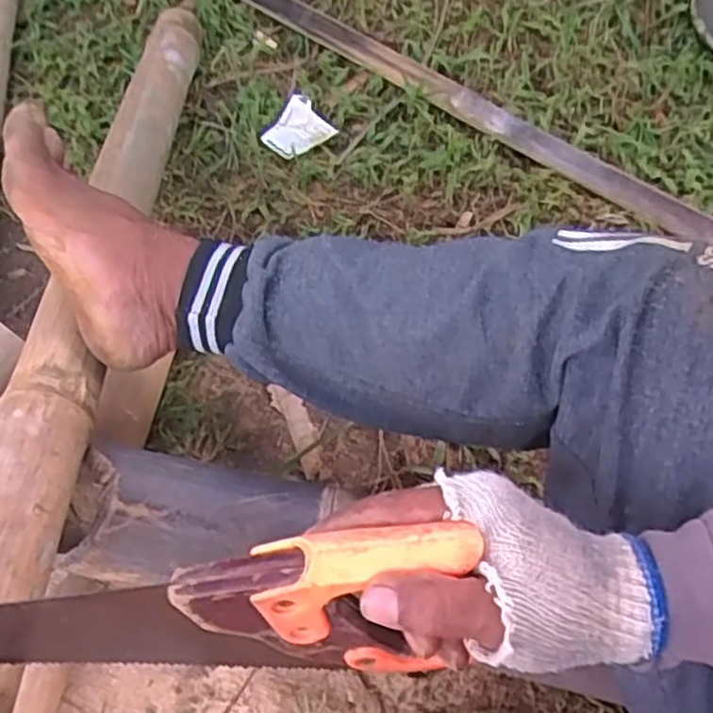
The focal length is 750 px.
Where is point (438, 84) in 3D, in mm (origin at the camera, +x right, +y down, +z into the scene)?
(95, -316, 872)

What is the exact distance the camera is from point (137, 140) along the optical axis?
29.34 inches

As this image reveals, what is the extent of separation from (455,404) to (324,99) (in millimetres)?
549

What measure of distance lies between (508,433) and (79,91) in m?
0.736

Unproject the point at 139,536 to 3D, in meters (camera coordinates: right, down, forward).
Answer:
(-0.149, 0.123, 0.514)

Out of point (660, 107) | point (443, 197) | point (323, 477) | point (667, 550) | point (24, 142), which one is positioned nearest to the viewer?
point (667, 550)

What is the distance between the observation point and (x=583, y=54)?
3.002 ft

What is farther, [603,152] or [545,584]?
[603,152]

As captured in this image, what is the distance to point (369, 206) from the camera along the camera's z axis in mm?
815

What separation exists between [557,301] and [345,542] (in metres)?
0.207

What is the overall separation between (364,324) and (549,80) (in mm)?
564

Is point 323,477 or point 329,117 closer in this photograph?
point 323,477

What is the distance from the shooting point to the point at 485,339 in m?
0.476

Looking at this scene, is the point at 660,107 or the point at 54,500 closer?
the point at 54,500

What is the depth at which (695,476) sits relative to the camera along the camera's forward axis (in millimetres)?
397

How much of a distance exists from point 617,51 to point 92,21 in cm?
68.6

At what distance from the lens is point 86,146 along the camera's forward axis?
35.53 inches

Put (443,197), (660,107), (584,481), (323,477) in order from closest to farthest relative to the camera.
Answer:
(584,481) < (323,477) < (443,197) < (660,107)

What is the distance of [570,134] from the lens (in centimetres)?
87.4

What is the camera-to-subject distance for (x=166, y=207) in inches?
33.17

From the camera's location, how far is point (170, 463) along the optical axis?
54.8cm

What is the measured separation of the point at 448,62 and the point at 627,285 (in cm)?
55.8

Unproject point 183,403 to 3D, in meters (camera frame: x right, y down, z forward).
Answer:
(-0.162, 0.044, 0.704)
